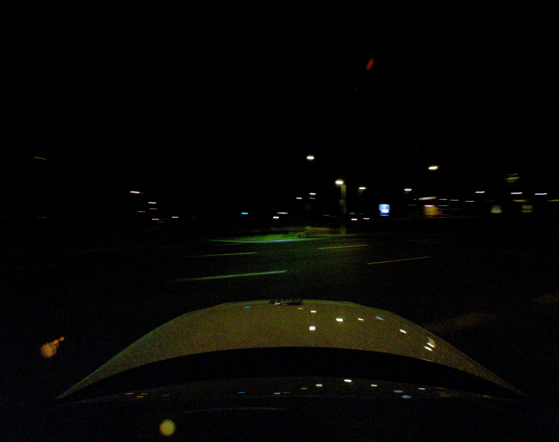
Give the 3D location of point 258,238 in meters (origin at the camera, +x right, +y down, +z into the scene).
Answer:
(-1.51, 1.10, 12.71)

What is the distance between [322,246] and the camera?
34.0ft

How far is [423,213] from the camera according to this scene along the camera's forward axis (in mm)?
32342

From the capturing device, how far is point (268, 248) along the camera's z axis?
9960 mm

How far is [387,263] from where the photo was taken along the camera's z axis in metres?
6.97

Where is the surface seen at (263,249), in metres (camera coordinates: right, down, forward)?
(-0.93, 1.35, 9.71)

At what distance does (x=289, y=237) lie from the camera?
13259mm

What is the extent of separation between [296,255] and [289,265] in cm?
159

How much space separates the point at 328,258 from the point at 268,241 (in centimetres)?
529

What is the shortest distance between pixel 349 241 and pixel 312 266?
21.3 ft

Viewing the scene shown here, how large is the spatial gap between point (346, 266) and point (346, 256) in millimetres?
1699

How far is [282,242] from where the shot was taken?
12046 millimetres

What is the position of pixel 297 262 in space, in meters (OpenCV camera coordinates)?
(0.47, 1.42, 6.99)

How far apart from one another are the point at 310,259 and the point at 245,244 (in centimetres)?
489

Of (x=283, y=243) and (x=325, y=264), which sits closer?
(x=325, y=264)

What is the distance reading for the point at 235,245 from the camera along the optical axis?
1100 centimetres

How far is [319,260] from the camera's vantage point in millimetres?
7506

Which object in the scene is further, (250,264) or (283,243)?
(283,243)

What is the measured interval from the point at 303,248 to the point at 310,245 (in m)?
1.27

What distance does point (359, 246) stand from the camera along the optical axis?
33.8ft
